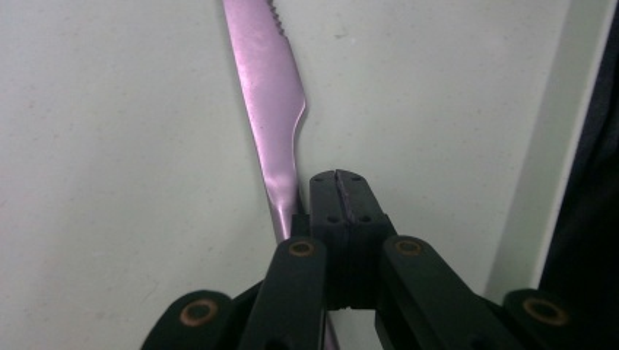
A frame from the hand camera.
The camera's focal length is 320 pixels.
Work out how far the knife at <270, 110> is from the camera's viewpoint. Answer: 11.5 cm
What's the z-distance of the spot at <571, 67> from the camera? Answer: 12.0 cm
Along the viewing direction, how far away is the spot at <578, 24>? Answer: 12.4 cm
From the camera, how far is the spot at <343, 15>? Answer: 12.2 cm
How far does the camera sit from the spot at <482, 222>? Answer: 11.7 cm
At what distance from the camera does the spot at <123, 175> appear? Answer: 10.9 cm
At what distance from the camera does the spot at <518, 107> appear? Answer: 12.3 cm
